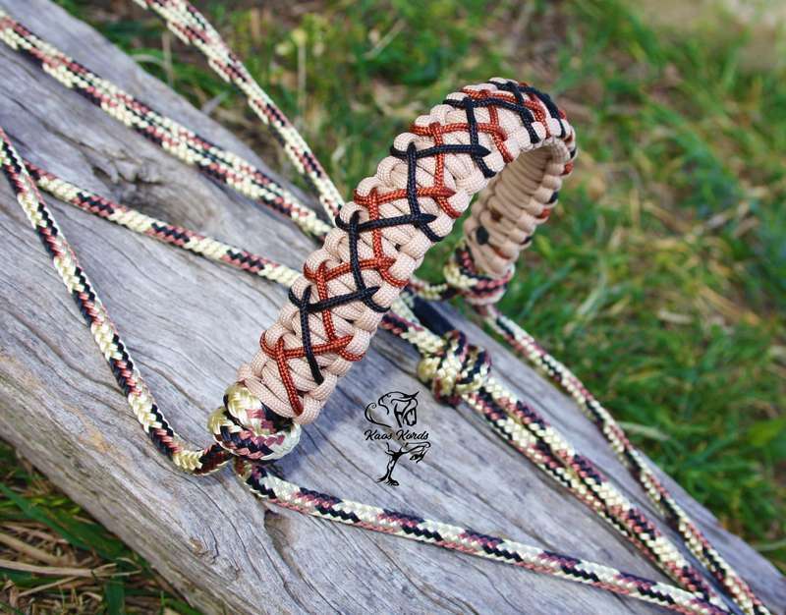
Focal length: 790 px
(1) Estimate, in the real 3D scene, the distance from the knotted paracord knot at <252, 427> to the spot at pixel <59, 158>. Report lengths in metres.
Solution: 0.136 metres
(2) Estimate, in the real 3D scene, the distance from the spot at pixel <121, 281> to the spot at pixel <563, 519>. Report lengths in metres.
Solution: 0.174 metres
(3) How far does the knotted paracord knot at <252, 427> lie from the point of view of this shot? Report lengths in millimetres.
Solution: 217 millimetres
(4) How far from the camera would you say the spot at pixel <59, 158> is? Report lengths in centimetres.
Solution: 28.3 centimetres
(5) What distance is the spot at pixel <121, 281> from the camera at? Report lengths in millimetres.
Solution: 269 millimetres
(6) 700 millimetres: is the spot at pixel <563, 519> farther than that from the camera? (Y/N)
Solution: N
